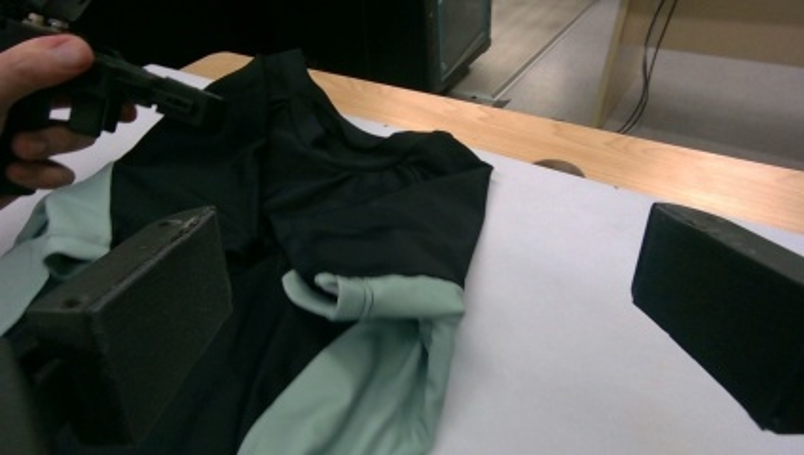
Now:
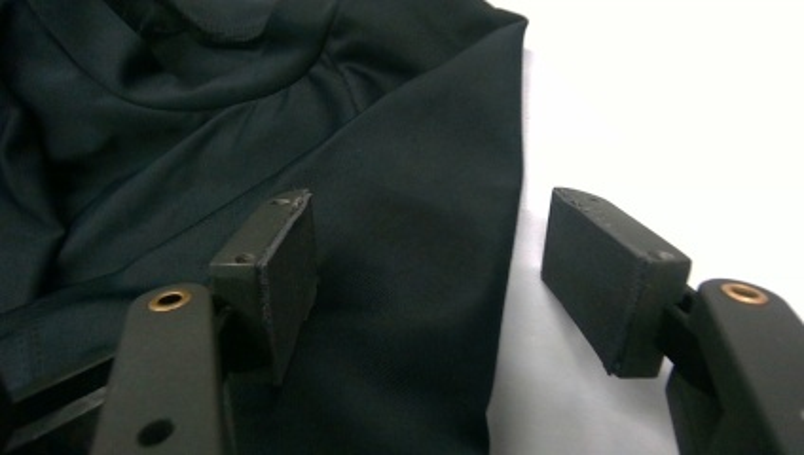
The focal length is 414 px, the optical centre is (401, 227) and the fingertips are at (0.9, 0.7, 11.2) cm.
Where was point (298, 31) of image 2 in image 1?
[396, 149]
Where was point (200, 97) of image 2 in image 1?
[341, 163]
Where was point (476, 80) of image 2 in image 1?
[470, 182]
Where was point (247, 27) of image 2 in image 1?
[368, 143]
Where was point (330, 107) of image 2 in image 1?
[403, 181]
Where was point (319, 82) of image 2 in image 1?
[399, 171]
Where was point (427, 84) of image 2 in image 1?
[450, 179]
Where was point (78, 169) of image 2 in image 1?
[274, 175]
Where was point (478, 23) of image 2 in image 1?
[474, 163]
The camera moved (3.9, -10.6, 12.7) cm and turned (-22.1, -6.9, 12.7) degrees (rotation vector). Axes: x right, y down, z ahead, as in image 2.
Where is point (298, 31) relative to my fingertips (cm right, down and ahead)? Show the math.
Match in image 1: (396, 149)
Lens distortion: small
Corrected for the turn = (396, 149) rotated by (22.1, 6.9, -12.7) degrees = (410, -41)
Disparity in x = 410 - 298 = 112 px
Pixels from centre = 410 - 401 = 9 px
Depth = (focal length * move right - pixels from centre * move ahead) / disparity = (414 * 3.9 - 9 * 12.7) / 112 = (1614.6 - 114.3) / 112 = 1500.3 / 112 = 13.4 cm
Right of the camera = (x - centre x) * depth / focal length = (298 - 401) * 13.4 / 414 = -3.3 cm
Down from the camera = (y - centre y) * depth / focal length = (31 - 227) * 13.4 / 414 = -6.3 cm
From the fingertips = (right, down, depth) - fingertips = (-3.3, -6.3, 13.4) - (0.9, 0.7, 11.2) = (-4.2, -7.0, 2.2) cm
Would closing now pinch that exact spot? no
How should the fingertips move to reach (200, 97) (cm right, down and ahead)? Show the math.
Match in image 1: (341, 163)
Lens distortion: small
Corrected for the turn = (341, 163) rotated by (22.1, 6.9, -12.7) degrees = (353, -5)
Disparity in x = 353 - 200 = 153 px
Pixels from centre = 353 - 401 = -48 px
Depth = (focal length * move right - pixels from centre * move ahead) / disparity = (414 * 3.9 - (-48) * 12.7) / 153 = (1614.6 - (-609.6)) / 153 = 2224.2 / 153 = 14.5 cm
Right of the camera = (x - centre x) * depth / focal length = (200 - 401) * 14.5 / 414 = -7.0 cm
Down from the camera = (y - centre y) * depth / focal length = (97 - 227) * 14.5 / 414 = -4.6 cm
From the fingertips = (right, down, depth) - fingertips = (-7.0, -4.6, 14.5) - (0.9, 0.7, 11.2) = (-7.9, -5.3, 3.3) cm
Would closing now pinch that exact spot? no
